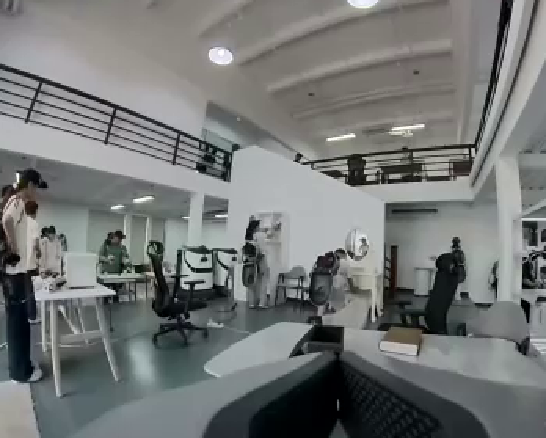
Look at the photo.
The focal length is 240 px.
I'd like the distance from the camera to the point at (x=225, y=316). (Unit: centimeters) 382.1
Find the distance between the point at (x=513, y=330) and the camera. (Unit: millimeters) 945
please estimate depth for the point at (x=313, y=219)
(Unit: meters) 4.788
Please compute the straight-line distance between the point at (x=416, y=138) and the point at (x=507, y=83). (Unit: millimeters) 7758
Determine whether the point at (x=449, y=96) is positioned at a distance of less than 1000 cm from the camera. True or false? True
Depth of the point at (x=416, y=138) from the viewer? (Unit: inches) 312.6
